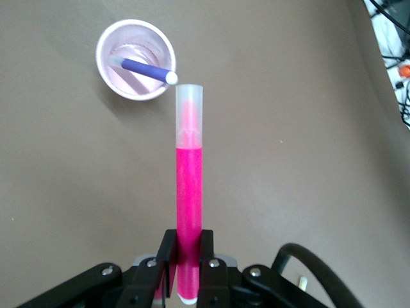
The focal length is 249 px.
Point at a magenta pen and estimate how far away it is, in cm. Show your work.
Pixel: (190, 193)
Edges: (176, 193), (202, 193)
Size in pixels = 202 - 176 = 26 px
Real size ~ 1.5 cm
Depth = focal length * real size / size in pixels = 249 * 1.5 / 26 = 14.4 cm
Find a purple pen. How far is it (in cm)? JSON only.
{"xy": [149, 69], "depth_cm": 30.7}
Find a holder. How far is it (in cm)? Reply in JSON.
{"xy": [110, 67], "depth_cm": 36.6}
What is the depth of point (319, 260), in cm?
10.5
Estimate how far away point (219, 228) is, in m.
0.49
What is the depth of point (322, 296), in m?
0.62
